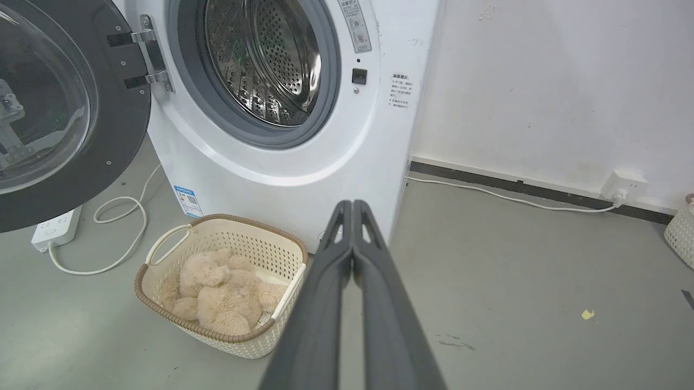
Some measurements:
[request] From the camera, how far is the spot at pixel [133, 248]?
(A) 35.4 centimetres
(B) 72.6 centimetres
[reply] B
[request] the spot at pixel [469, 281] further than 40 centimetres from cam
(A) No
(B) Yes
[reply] B
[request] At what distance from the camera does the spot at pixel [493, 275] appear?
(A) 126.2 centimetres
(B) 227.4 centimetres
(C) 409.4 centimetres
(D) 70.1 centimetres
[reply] D
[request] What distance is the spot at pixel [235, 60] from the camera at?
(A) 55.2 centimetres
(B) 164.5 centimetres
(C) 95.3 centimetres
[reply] A
